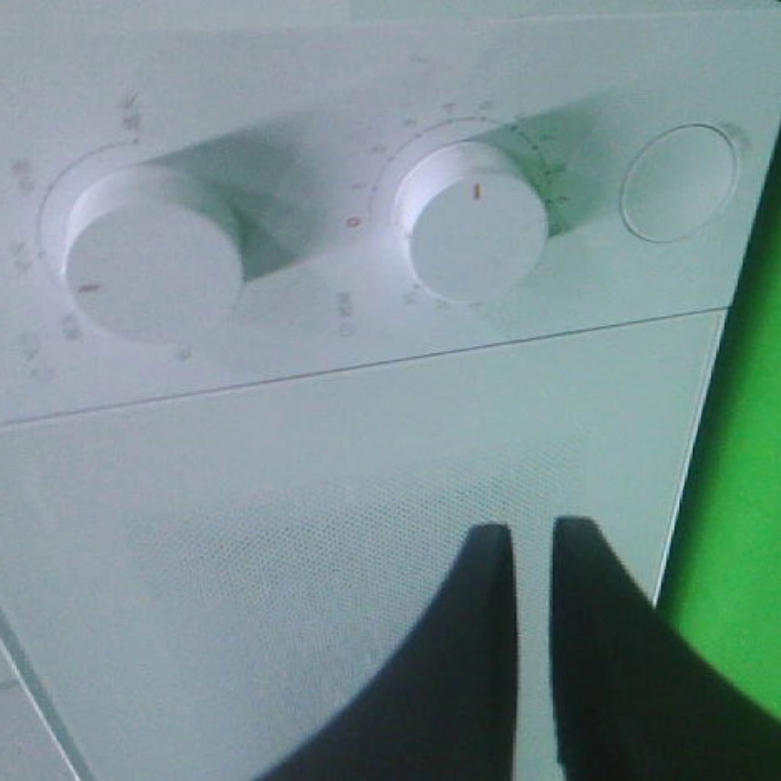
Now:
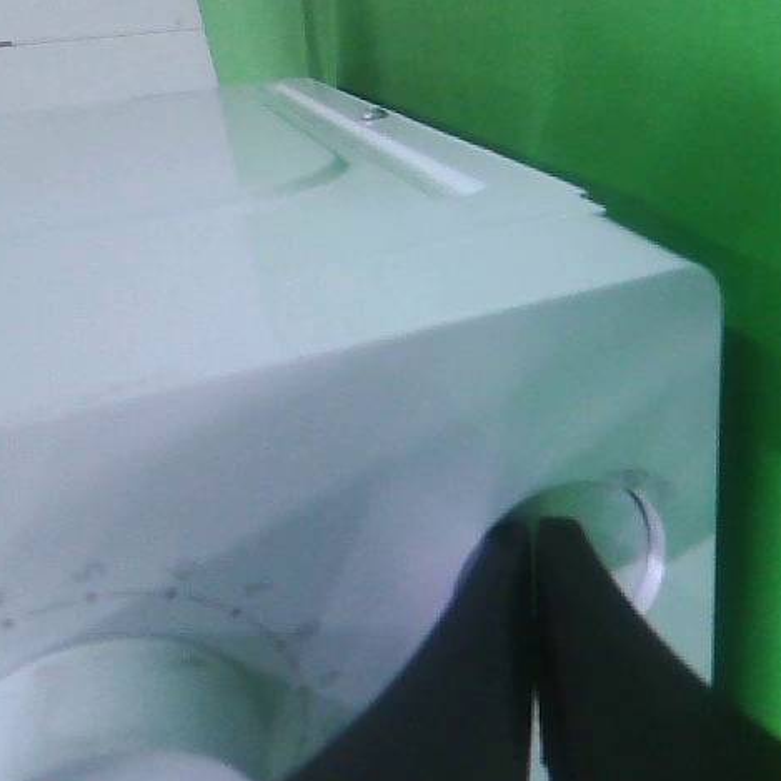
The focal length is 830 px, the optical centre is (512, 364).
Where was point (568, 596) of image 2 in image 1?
on the gripper
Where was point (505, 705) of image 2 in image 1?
on the gripper
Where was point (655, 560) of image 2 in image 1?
[739, 181]
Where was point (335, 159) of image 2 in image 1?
out of view
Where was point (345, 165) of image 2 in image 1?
out of view
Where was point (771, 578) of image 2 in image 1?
out of view
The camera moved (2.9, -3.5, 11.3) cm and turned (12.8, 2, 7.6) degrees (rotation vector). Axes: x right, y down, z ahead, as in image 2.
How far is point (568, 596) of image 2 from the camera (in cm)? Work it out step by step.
Match in image 1: it moves with the camera, so can't triangulate
Depth by eye ≈ 9.4 cm
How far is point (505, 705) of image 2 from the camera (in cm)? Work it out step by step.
Match in image 1: it moves with the camera, so can't triangulate
Depth by eye ≈ 7.5 cm
